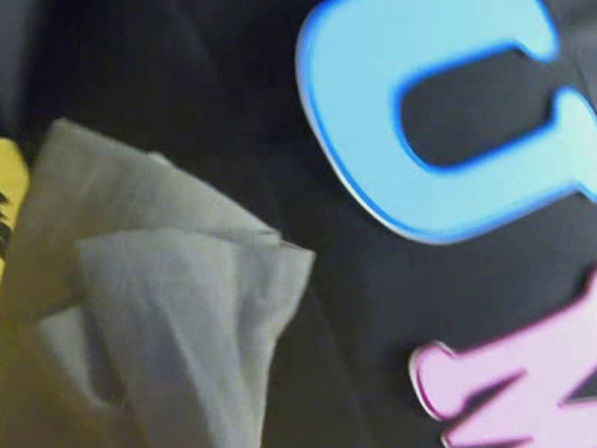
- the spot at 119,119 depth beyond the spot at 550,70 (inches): 4
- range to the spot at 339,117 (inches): 20
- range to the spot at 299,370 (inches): 23
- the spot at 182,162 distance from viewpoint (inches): 22
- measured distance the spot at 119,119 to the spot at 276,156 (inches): 8
